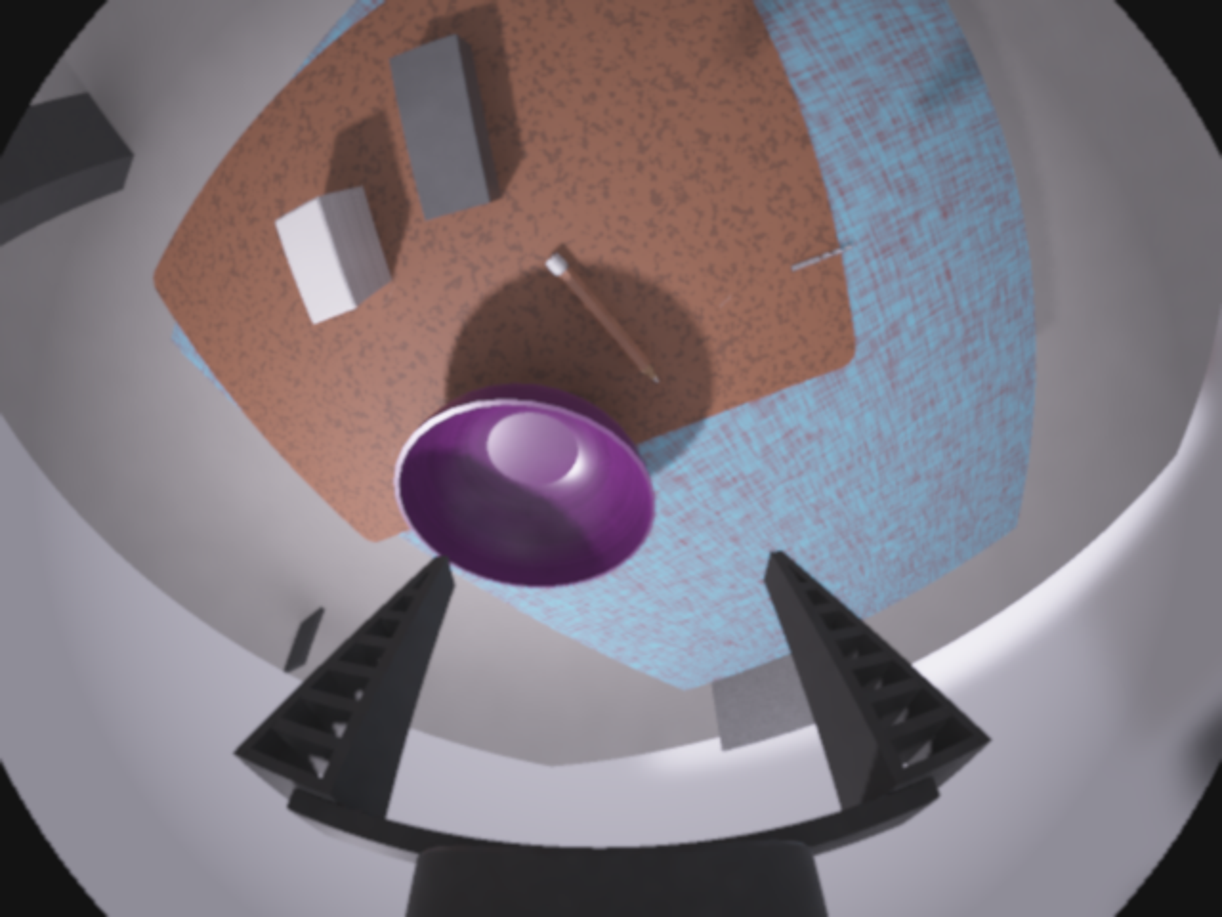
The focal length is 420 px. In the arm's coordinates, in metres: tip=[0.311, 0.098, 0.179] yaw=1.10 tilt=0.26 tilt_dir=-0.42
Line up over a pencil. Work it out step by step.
Pencil: pixel (600, 314)
Where the gripper would land: (601, 326)
Gap right in the picture ≈ -0.001 m
Gap up in the picture ≈ 0.013 m
Picture right, in the arm's axes = (cos(yaw), sin(yaw)) = (cos(1.10), sin(1.10)) = (0.454, 0.891)
Picture up, in the arm's axes = (-sin(yaw), cos(yaw)) = (-0.891, 0.454)
Move = gap right × picture right + gap up × picture up = -0.001 × (0.454, 0.891) + 0.013 × (-0.891, 0.454) = (-0.012, 0.005) m
Target = tip + move = (0.311, 0.098) + (-0.012, 0.005) = (0.299, 0.103) m
Distance to move = √((-0.012)² + 0.005²) = 0.013 m
Lined up already (within 0.02 m)? 0.013 < 0.02, so yes
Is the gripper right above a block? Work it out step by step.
Block: pixel (445, 127)
Where the gripper would land: (601, 326)
Gap right in the picture ≈ -0.087 m
Gap up in the picture ≈ 0.150 m
Picture right, in the arm's axes = (cos(yaw), sin(yaw)) = (cos(1.10), sin(1.10)) = (0.454, 0.891)
Picture up, in the arm's axes = (-sin(yaw), cos(yaw)) = (-0.891, 0.454)
Move = gap right × picture right + gap up × picture up = -0.087 × (0.454, 0.891) + 0.150 × (-0.891, 0.454) = (-0.173, -0.009) m
Target = tip + move = (0.311, 0.098) + (-0.173, -0.009) = (0.138, 0.089) m
Distance to move = √((-0.173)² + (-0.009)²) = 0.173 m
Lined up (within 0.02 m)? 0.173 ≥ 0.02, so no
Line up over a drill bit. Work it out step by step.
Drill bit: pixel (818, 258)
Where the gripper would land: (601, 326)
Gap right in the picture ≈ 0.158 m
Gap up in the picture ≈ 0.062 m
Picture right, in the arm's axes = (cos(yaw), sin(yaw)) = (cos(1.10), sin(1.10)) = (0.454, 0.891)
Picture up, in the arm's axes = (-sin(yaw), cos(yaw)) = (-0.891, 0.454)
Move = gap right × picture right + gap up × picture up = 0.158 × (0.454, 0.891) + 0.062 × (-0.891, 0.454) = (0.016, 0.169) m
Target = tip + move = (0.311, 0.098) + (0.016, 0.169) = (0.327, 0.267) m
Distance to move = √(0.016² + 0.169²) = 0.170 m
Lined up already (within 0.02 m)? 0.170 ≥ 0.02, so no
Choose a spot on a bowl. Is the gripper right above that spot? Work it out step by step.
Bowl: pixel (526, 488)
Where the gripper would land: (601, 326)
Gap right in the picture ≈ -0.074 m
Gap up in the picture ≈ -0.154 m
Picture right, in the arm's axes = (cos(yaw), sin(yaw)) = (cos(1.10), sin(1.10)) = (0.454, 0.891)
Picture up, in the arm's axes = (-sin(yaw), cos(yaw)) = (-0.891, 0.454)
Move = gap right × picture right + gap up × picture up = -0.074 × (0.454, 0.891) + (-0.154) × (-0.891, 0.454) = (0.104, -0.136) m
Target = tip + move = (0.311, 0.098) + (0.104, -0.136) = (0.415, -0.038) m
Distance to move = √(0.104² + (-0.136)²) = 0.171 m
Lined up (within 0.02 m)? 0.171 ≥ 0.02, so no
